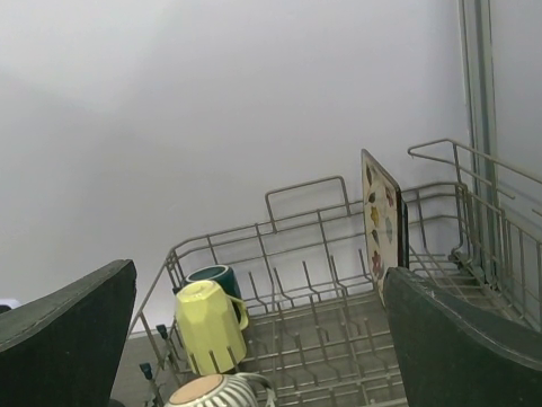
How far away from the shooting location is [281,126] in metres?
0.707

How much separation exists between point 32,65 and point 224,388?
1.882ft

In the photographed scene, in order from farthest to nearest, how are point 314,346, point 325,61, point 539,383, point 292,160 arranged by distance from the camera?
point 292,160 > point 325,61 > point 314,346 > point 539,383

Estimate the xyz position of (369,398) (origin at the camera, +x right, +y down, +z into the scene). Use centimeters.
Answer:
(12.1, 24.0, 53.1)

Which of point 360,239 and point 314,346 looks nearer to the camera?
point 314,346

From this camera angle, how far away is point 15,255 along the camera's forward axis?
0.797 m

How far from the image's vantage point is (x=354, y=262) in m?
0.783

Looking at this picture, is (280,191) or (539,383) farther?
(280,191)

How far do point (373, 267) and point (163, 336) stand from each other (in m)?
0.349

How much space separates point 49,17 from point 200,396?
58.5 centimetres

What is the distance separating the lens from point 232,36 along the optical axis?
663 millimetres

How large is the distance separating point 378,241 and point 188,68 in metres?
0.393

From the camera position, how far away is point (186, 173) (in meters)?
0.737

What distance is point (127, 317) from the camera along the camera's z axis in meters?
0.142

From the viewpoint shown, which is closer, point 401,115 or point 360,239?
point 401,115

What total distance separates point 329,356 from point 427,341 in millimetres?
543

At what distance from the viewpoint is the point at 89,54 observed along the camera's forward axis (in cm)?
67.6

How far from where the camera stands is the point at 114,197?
754 millimetres

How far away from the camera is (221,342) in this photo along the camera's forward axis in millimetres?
574

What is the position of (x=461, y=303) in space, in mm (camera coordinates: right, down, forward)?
(47, 25, 107)

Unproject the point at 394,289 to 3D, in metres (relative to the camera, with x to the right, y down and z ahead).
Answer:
(0.039, 0.027, 0.137)

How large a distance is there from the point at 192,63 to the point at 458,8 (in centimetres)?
39.5

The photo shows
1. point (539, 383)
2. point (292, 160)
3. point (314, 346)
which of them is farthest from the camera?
point (292, 160)
